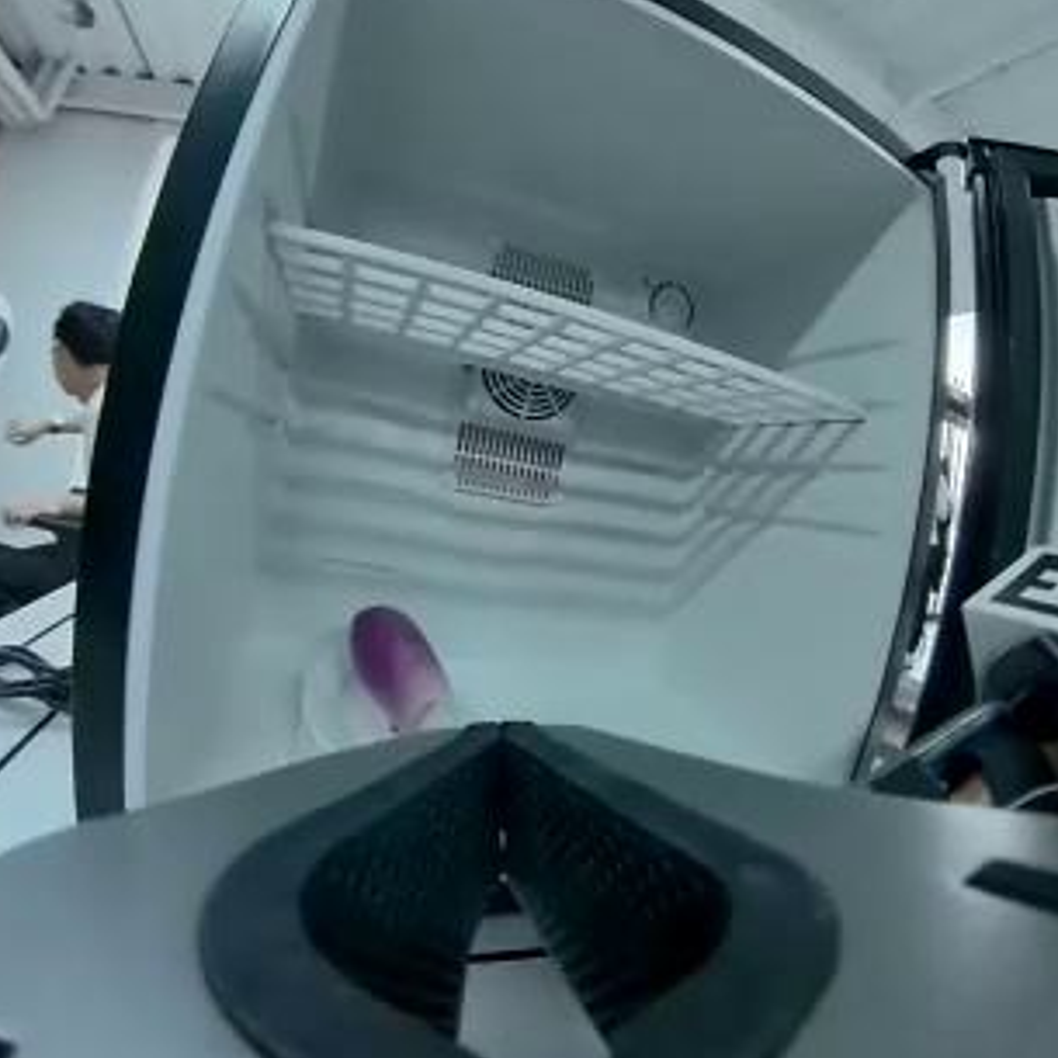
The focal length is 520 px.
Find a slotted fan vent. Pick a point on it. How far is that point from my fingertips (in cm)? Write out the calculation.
Where the fingertips would meet: at (525, 710), depth ≈ 11.0 cm
Slotted fan vent: at (494, 459), depth ≈ 41.1 cm
Ahead = object depth - fingertip depth = 41.1 - 11.0 = 30.1 cm
Right of the fingertips ≈ -0.4 cm
Down from the fingertips ≈ -6.1 cm
Straight-line distance = √(ahead² + right² + down²) = √(30.1² + (-0.4)² + (-6.1)²) = 30.7 cm
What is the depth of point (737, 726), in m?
0.353
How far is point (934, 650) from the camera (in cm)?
23.1
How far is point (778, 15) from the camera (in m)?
1.328
